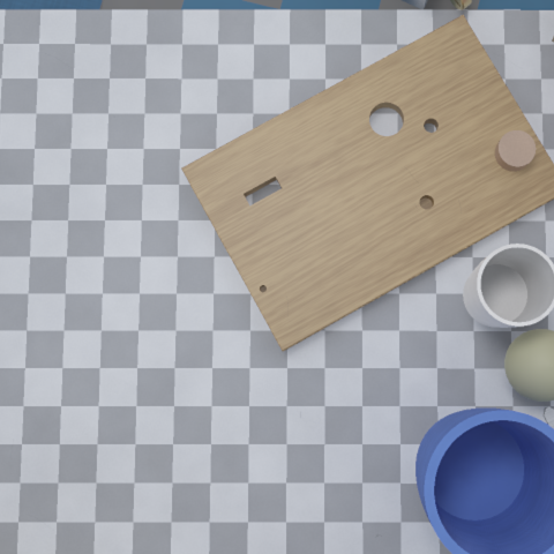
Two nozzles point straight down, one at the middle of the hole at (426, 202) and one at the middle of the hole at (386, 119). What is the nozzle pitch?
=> Approx. 0.054 meters.
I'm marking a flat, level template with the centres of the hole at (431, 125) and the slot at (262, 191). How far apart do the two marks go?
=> Approx. 0.105 meters.
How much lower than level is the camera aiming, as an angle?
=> Approx. 82°.
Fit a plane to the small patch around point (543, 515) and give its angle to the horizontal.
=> Approx. 88°.
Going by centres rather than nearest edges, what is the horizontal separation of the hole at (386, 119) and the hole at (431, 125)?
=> Approx. 0.026 meters.
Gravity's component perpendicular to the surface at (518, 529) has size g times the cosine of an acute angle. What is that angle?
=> Approx. 87°.
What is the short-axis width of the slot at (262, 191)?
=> Approx. 0.008 meters.
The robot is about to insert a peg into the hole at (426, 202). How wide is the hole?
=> Approx. 0.008 meters.
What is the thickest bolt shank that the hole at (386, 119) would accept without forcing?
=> Approx. 0.020 meters.
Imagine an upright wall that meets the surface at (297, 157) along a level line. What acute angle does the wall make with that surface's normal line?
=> Approx. 0°.
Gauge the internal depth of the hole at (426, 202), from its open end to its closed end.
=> Approx. 0.008 meters.
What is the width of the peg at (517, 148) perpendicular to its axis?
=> Approx. 0.021 meters.
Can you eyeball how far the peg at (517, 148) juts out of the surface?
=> Approx. 0.011 meters.
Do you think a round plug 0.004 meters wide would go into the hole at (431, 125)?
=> Yes.
